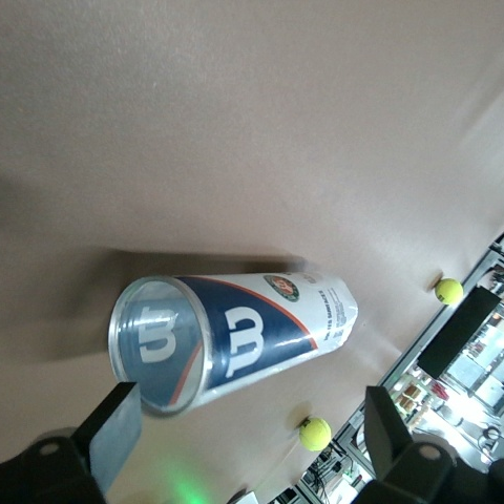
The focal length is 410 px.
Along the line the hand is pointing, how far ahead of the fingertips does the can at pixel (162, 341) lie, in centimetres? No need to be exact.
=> 8 cm or so.
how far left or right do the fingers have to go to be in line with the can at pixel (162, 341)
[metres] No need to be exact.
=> That's 0.06 m to the left.
